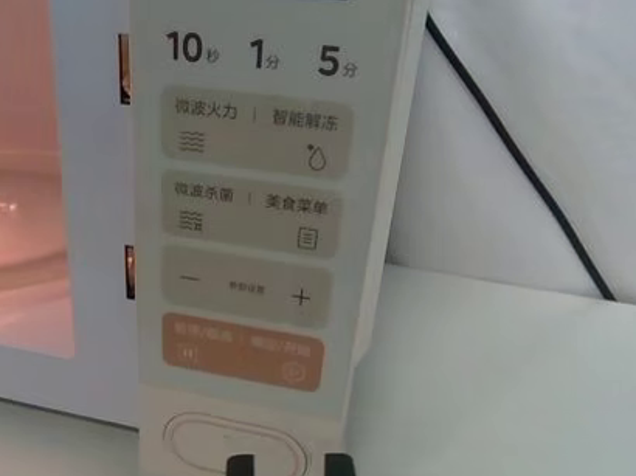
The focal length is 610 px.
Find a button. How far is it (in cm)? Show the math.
Position in the image: (203, 441)
Edge pixels: (165, 434), (308, 464)
Size in pixels = √((308 − 165)² + (464 − 434)²) = 146 px
Actual size ≈ 5.6 cm
Depth = focal length × actual size ÷ size in pixels = 610 × 5.6 ÷ 146 = 23.4 cm
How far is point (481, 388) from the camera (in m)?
0.353
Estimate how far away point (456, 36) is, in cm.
41.9
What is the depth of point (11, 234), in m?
0.377
